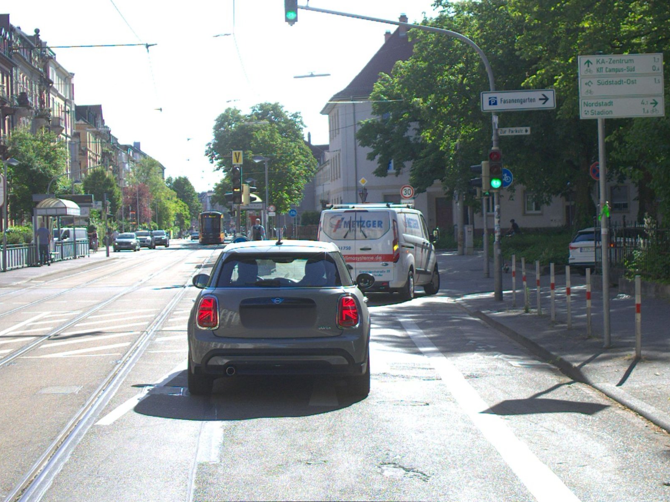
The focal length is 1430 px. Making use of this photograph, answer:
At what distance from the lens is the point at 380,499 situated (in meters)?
8.07

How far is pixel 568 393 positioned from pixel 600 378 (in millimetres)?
1399

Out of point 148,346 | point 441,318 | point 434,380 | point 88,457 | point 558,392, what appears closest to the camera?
point 88,457

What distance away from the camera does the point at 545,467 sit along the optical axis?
30.3 feet

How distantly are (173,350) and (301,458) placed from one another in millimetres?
8117

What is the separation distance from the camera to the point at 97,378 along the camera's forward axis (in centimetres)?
1404

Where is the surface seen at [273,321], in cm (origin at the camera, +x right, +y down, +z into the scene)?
(-54, 61, 1257)

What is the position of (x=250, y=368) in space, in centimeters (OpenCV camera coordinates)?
(-74, 102, 1251)

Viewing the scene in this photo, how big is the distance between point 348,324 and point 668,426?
2.75m

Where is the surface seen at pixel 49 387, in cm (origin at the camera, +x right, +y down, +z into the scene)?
(-267, 127, 1337)

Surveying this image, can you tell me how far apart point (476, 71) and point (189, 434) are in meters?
41.2

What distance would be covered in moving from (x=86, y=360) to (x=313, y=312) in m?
4.30

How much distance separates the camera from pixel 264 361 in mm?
12468

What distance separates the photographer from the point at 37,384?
1360cm

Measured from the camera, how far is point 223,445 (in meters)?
9.91

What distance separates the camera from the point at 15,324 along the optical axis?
22.4 m

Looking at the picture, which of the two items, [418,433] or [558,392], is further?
[558,392]

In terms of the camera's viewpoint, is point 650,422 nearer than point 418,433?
No

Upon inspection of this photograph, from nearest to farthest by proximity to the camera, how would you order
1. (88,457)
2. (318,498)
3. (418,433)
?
(318,498), (88,457), (418,433)

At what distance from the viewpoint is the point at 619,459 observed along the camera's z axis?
9.62 meters

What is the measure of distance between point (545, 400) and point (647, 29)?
29.5m

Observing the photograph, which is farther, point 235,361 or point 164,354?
point 164,354

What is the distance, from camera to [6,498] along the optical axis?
7879 mm
